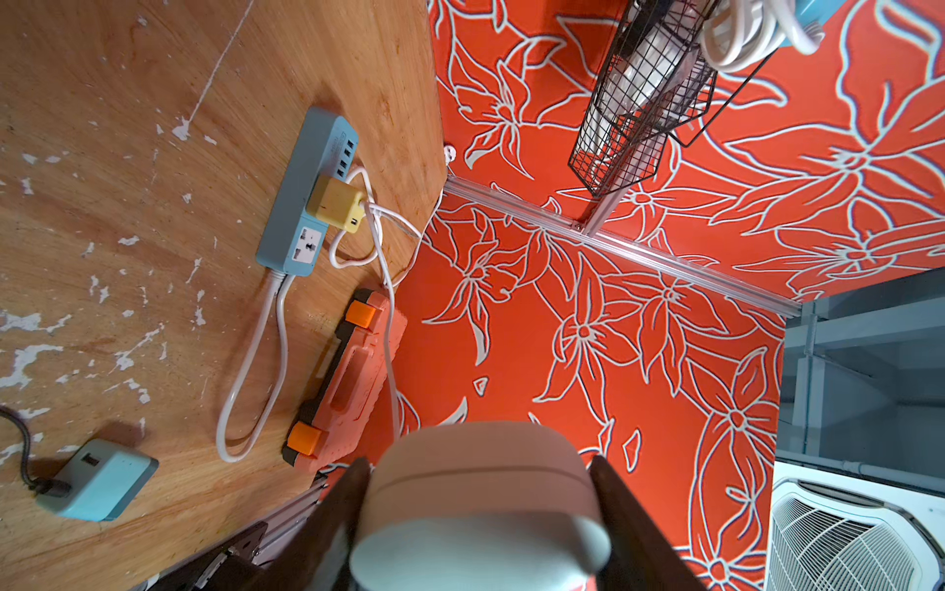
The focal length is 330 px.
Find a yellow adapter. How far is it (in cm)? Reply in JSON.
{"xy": [336, 200], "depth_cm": 32.3}
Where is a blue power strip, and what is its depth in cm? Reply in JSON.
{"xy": [326, 144], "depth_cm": 32.6}
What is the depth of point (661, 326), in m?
0.837
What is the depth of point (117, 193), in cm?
20.2
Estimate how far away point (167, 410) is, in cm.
28.6
